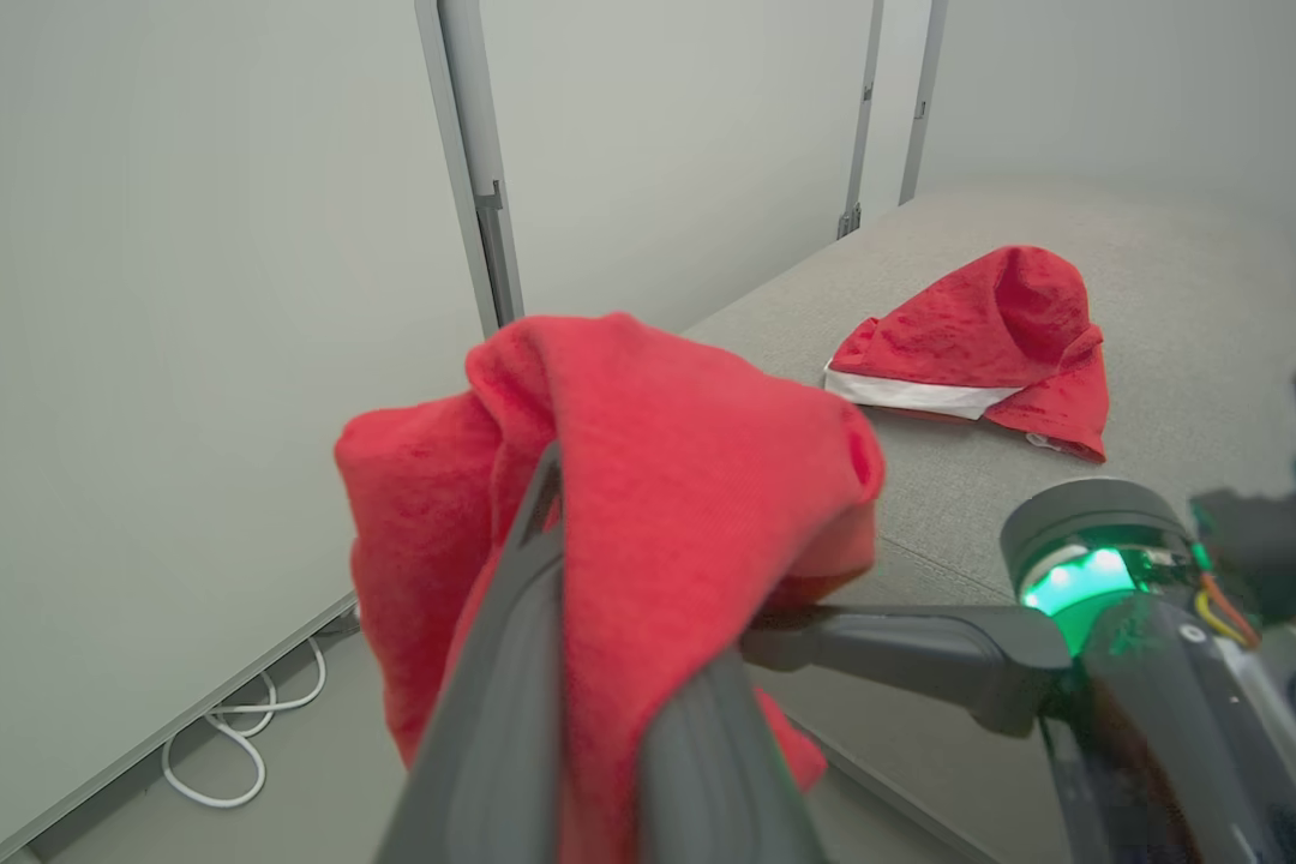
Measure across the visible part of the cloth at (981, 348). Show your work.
Real span ≈ 12.4 cm
Edge pixels: (964, 419), (1007, 246)
Apparent span = √((1007 − 964)² + (419 − 246)²) = 178 px
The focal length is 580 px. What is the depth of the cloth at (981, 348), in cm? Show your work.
Depth = focal length × real span ÷ apparent span = 580 × 12.4 ÷ 178 = 40.4 cm
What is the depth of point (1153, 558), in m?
0.125
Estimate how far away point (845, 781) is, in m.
0.562
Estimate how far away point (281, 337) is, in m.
0.567
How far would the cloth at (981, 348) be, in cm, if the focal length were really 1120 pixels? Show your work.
Depth = focal length × real span ÷ apparent span = 1120 × 12.4 ÷ 178 = 78.0 cm
